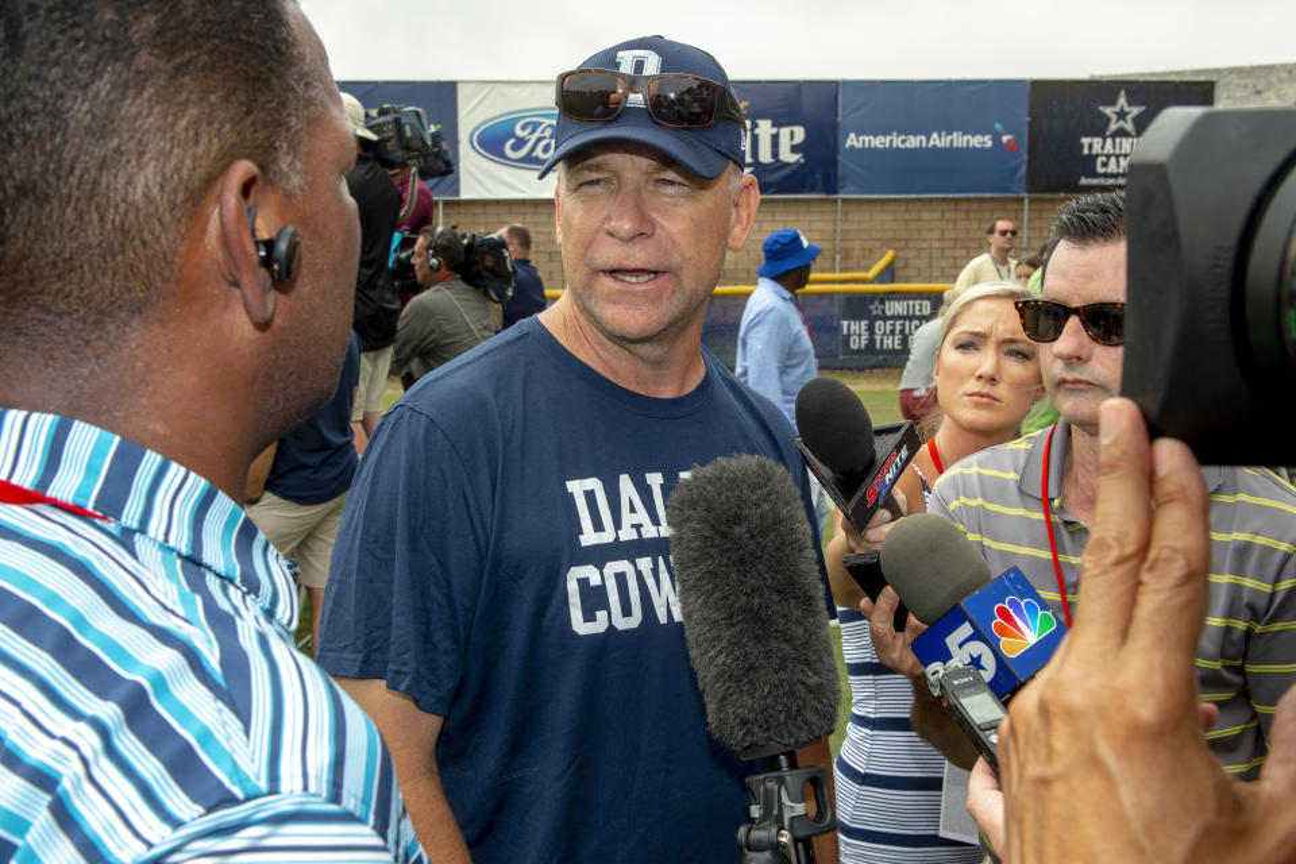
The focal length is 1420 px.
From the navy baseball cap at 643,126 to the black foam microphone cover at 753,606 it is 45.3 cm.
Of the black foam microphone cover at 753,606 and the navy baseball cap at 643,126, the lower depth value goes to the black foam microphone cover.
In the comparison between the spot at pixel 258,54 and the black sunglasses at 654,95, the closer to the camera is the spot at pixel 258,54.
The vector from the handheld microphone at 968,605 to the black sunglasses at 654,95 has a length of 51.5 cm.
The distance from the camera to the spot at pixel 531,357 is 121.0 cm.
